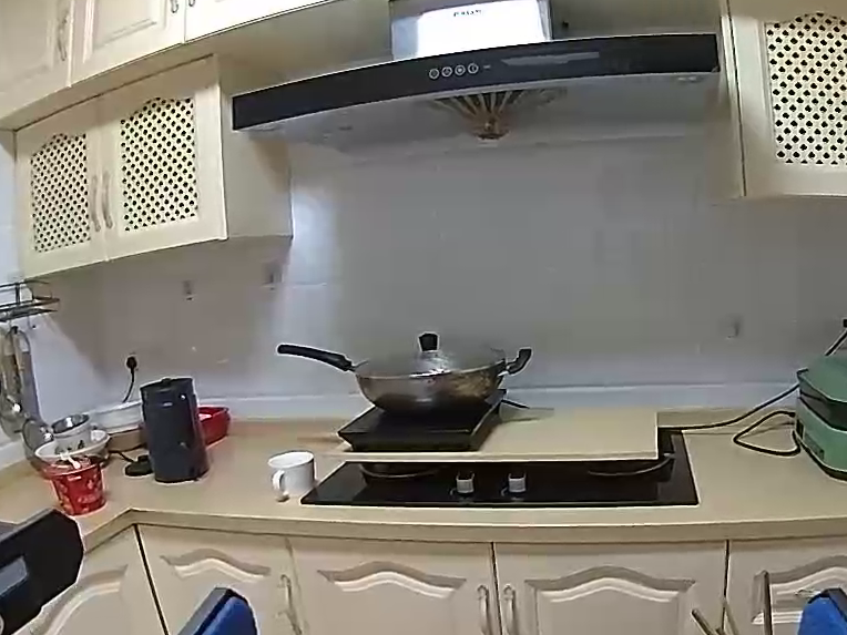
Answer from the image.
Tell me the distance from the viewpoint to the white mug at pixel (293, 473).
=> About 51.0 in from the camera.
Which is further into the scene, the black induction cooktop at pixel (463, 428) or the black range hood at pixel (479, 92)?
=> That's the black induction cooktop.
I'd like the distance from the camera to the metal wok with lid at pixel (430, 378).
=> Its depth is about 52.4 in.
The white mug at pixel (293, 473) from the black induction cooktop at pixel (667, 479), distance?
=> Close to 28.7 in.
